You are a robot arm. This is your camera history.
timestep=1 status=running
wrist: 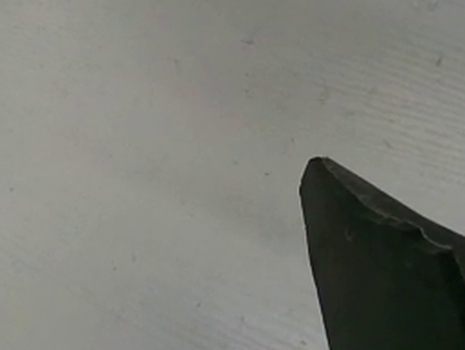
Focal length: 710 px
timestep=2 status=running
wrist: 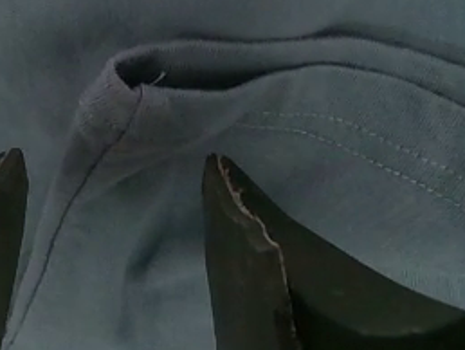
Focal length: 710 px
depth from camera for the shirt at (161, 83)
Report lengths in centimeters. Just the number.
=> 16.3
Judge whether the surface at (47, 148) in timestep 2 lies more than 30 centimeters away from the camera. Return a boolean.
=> false
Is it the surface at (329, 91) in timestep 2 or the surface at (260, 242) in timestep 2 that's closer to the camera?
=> surface at (260, 242) in timestep 2
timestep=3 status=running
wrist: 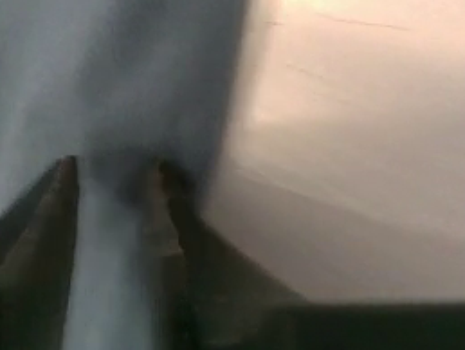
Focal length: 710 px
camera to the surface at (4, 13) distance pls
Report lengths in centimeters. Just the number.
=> 16.8
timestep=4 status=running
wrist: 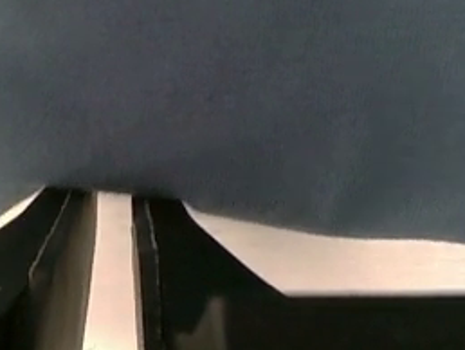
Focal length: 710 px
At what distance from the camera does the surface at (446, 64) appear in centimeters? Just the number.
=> 12.2
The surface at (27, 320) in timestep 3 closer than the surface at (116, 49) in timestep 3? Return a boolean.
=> true
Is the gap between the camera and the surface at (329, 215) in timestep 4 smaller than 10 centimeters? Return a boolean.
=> false
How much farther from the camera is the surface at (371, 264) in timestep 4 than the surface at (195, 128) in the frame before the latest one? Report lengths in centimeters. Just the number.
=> 2.4
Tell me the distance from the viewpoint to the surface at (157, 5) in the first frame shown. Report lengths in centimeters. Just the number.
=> 31.7
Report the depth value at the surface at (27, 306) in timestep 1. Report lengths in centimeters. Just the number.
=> 32.7
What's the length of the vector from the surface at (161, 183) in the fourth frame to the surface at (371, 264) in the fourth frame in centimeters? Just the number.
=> 6.0
